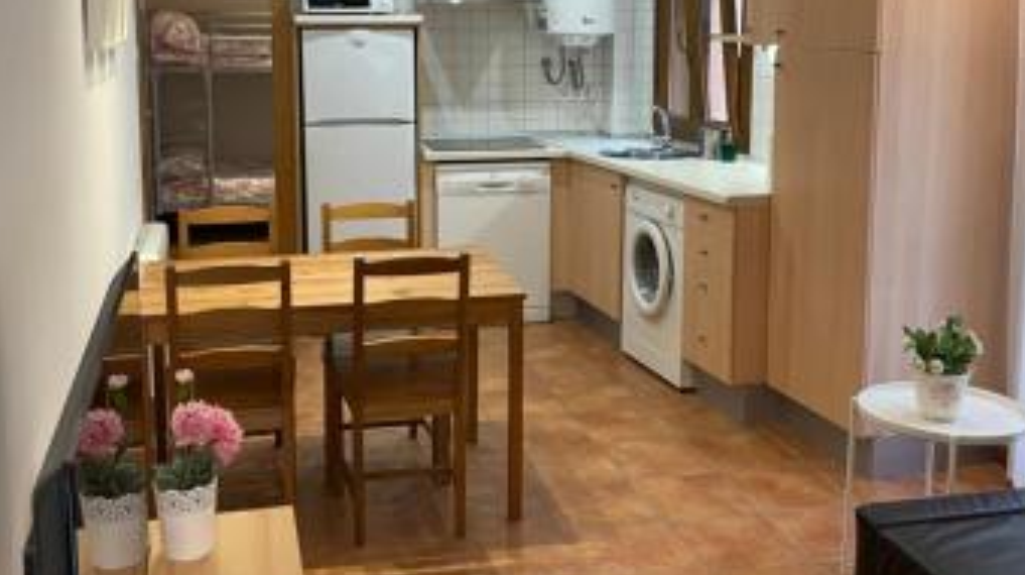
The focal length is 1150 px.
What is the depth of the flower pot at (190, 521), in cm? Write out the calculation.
Edge pixels: (186, 489), (186, 563)
True size ~ 13.8 cm
Size in the image = 563 - 489 = 74 px
Distance from the camera = focal length * true size / size in the image = 1150 * 13.8 / 74 = 214.5 cm
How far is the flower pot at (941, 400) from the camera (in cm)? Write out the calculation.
Edge pixels: (914, 387), (968, 387)
True size ~ 14.7 cm
Size in the image = 968 - 914 = 54 px
Distance from the camera = focal length * true size / size in the image = 1150 * 14.7 / 54 = 313.1 cm
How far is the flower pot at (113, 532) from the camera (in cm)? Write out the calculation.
Edge pixels: (113, 497), (113, 571)
True size ~ 11.5 cm
Size in the image = 571 - 497 = 74 px
Distance from the camera = focal length * true size / size in the image = 1150 * 11.5 / 74 = 178.7 cm
